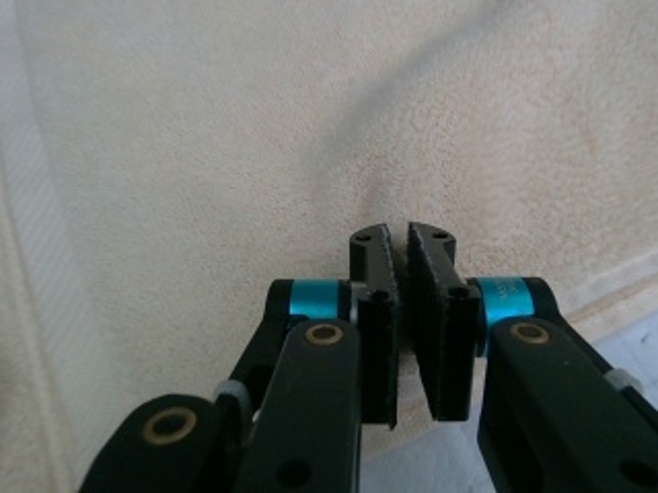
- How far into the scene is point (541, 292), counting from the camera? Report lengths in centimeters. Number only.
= 8.1
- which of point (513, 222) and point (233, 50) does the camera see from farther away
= point (233, 50)
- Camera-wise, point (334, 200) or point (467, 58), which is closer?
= point (334, 200)
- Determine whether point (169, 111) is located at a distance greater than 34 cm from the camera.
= no
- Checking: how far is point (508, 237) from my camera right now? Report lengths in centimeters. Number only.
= 12.9
